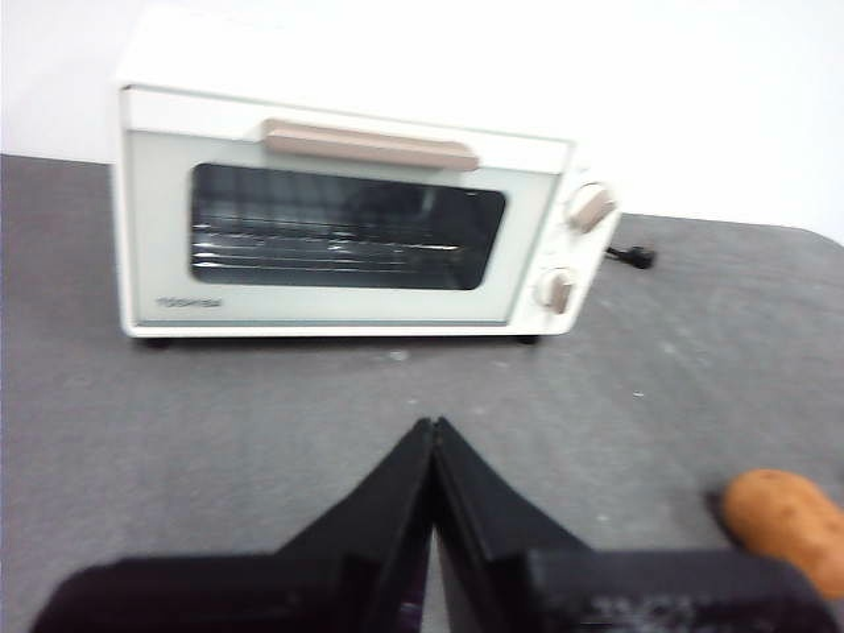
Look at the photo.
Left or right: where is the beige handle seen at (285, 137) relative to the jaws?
left
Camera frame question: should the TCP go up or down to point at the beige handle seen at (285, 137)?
up
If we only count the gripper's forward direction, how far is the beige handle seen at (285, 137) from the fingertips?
25.1 centimetres
